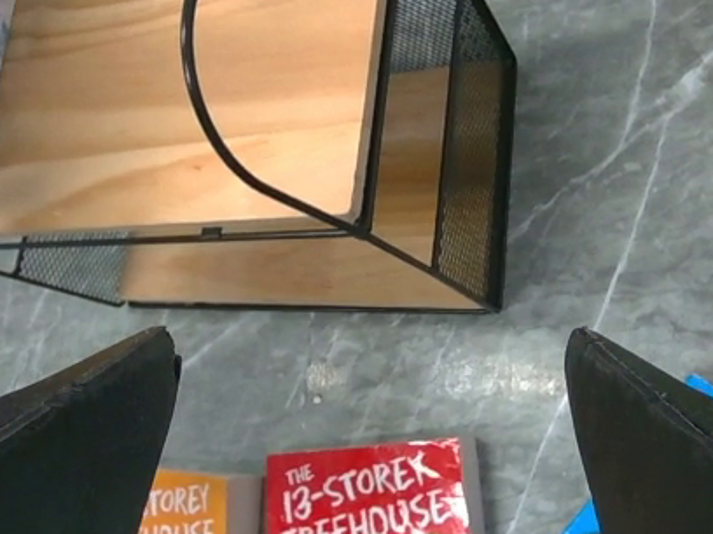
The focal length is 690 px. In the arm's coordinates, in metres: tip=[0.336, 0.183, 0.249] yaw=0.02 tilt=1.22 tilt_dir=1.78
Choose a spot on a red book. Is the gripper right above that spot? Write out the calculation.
Red book: at (376, 527)
Going straight down, the gripper lands at: (601, 423)
Error right in the picture ~ -0.118 m
Error up in the picture ~ -0.054 m
Picture right, in the arm's axes = (cos(yaw), sin(yaw)) = (cos(0.02), sin(0.02)) = (1.000, 0.020)
Picture up, in the arm's axes = (-sin(yaw), cos(yaw)) = (-0.020, 1.000)
Move = error right * picture right + error up * picture up = -0.118 * (1.000, 0.020) + (-0.054) * (-0.020, 1.000) = (-0.117, -0.056) m
New position = tip + move = (0.336, 0.183) + (-0.117, -0.056) = (0.219, 0.127) m
Length of the move = sqrt((-0.117)**2 + (-0.056)**2) = 0.130 m
Lined up (within 0.02 m)? 0.130 >= 0.02, so no
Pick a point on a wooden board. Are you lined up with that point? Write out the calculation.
Wooden board: at (96, 145)
Going straight down, the gripper lands at: (601, 423)
Error right in the picture ~ -0.185 m
Error up in the picture ~ 0.120 m
Picture right, in the arm's axes = (cos(yaw), sin(yaw)) = (cos(0.02), sin(0.02)) = (1.000, 0.020)
Picture up, in the arm's axes = (-sin(yaw), cos(yaw)) = (-0.020, 1.000)
Move = error right * picture right + error up * picture up = -0.185 * (1.000, 0.020) + 0.120 * (-0.020, 1.000) = (-0.187, 0.116) m
New position = tip + move = (0.336, 0.183) + (-0.187, 0.116) = (0.149, 0.299) m
Length of the move = sqrt((-0.187)**2 + 0.116**2) = 0.220 m
Lined up (within 0.02 m)? 0.220 >= 0.02, so no
